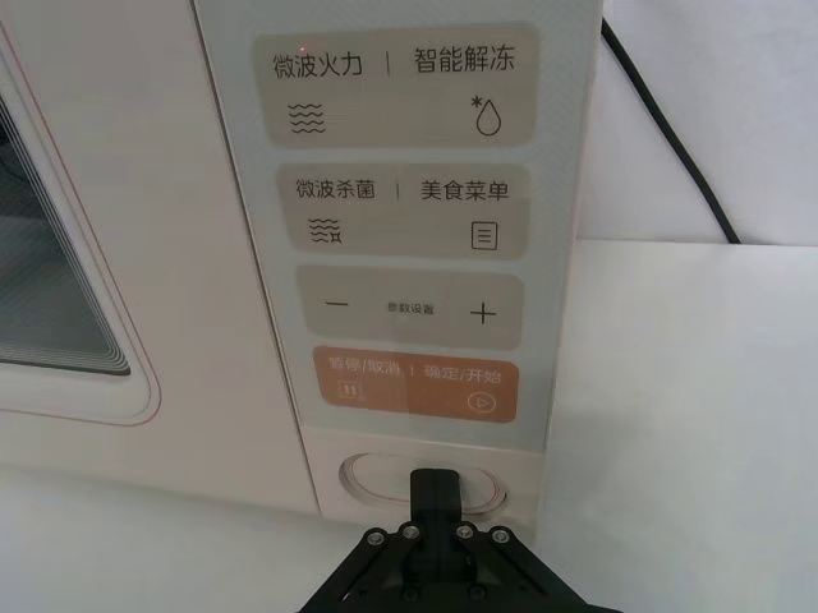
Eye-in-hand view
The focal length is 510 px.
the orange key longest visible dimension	5.8 cm
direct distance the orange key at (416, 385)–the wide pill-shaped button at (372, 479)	4.9 cm
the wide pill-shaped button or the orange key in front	the orange key
